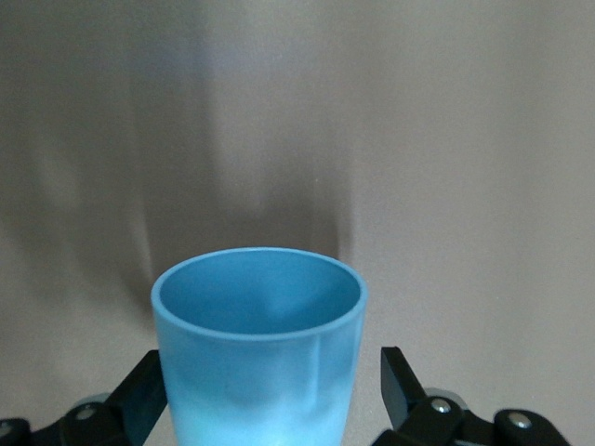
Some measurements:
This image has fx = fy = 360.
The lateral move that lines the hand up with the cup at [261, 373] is 1 mm to the left.
